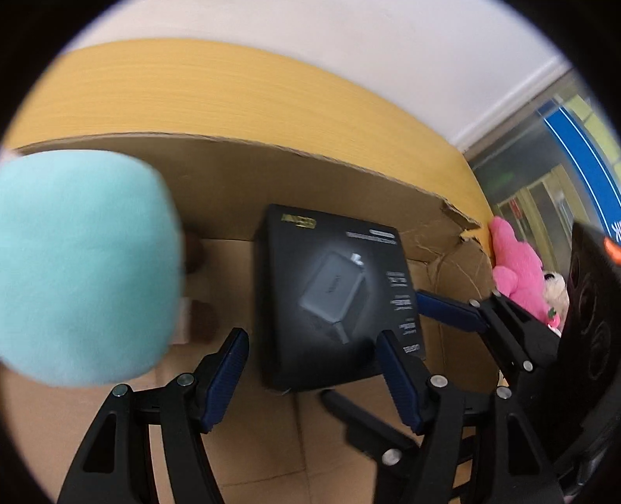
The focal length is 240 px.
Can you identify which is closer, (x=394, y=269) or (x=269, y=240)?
(x=269, y=240)

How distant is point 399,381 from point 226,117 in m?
0.26

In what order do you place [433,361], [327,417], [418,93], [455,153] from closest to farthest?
[327,417] < [433,361] < [418,93] < [455,153]

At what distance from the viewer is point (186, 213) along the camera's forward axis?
0.13 meters

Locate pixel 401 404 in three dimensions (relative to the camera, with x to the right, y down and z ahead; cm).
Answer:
(3.5, 5.8, 7.3)

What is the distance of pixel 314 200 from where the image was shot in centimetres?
14.6

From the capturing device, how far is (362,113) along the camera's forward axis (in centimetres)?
35.9

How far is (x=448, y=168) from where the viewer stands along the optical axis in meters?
0.47

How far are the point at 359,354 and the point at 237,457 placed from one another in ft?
0.34

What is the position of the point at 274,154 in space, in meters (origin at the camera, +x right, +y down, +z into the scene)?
(-0.018, -0.048, 0.112)

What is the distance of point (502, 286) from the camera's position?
0.28 meters

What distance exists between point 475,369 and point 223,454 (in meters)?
0.23

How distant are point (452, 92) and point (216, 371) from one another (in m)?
0.71

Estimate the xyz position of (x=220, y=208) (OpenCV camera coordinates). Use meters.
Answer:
(-0.055, -0.027, 0.138)

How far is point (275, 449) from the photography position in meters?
0.12

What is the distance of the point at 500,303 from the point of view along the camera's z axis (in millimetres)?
126

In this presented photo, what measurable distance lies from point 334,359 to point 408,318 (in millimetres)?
63

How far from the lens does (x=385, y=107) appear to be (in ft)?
1.44

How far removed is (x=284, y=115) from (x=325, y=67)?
28.3 cm

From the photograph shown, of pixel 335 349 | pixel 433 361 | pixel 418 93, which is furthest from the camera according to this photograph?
pixel 418 93

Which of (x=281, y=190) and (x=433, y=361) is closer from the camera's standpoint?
(x=281, y=190)

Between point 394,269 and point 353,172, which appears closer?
point 353,172

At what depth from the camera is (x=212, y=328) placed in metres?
0.13
